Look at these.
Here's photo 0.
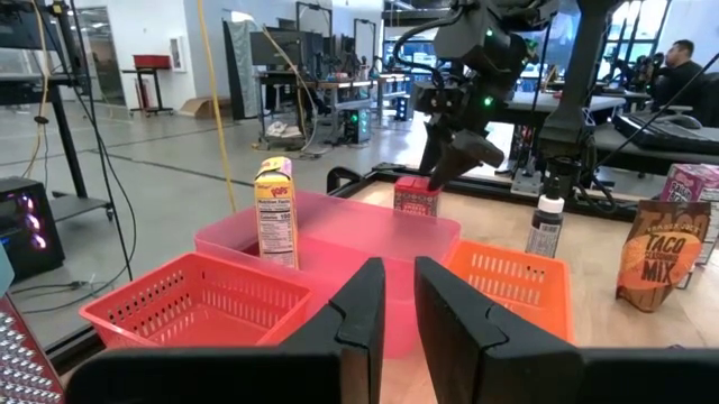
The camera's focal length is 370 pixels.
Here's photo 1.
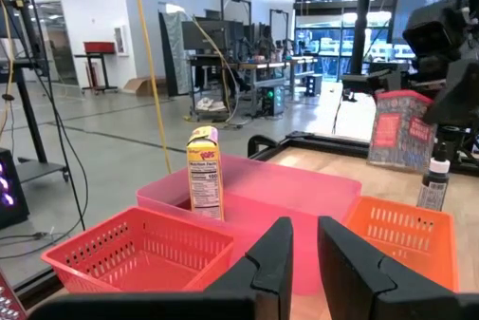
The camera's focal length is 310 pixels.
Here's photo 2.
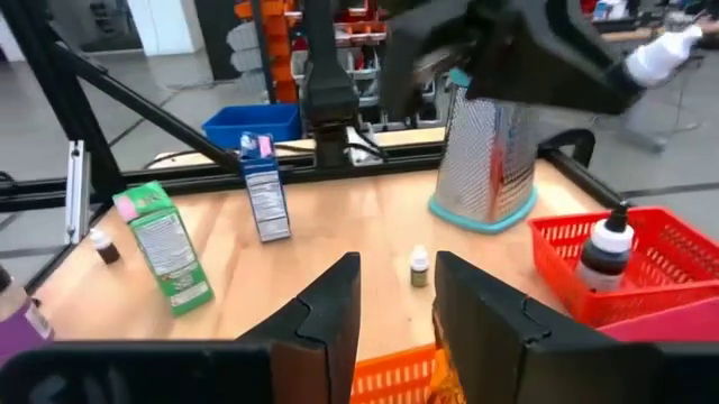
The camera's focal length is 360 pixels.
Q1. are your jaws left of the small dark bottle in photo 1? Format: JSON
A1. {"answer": true}

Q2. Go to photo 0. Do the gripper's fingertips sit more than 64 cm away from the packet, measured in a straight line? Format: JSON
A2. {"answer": false}

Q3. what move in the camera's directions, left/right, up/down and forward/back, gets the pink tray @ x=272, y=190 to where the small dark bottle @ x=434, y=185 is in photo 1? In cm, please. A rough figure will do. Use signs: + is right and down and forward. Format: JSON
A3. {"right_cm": 23, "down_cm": -1, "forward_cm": -8}

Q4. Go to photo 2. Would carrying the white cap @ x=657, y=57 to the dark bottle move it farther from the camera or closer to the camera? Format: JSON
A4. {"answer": "farther"}

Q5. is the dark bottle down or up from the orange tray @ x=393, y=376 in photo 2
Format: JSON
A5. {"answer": "up"}

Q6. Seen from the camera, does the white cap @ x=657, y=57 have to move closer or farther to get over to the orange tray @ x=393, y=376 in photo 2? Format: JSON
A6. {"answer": "farther"}

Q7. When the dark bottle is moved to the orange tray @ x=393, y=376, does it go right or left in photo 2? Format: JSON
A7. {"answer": "left"}

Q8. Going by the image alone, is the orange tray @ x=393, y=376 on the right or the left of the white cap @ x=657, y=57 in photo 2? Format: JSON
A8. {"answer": "left"}

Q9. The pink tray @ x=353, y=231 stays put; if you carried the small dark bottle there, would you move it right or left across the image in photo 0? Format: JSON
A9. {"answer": "left"}

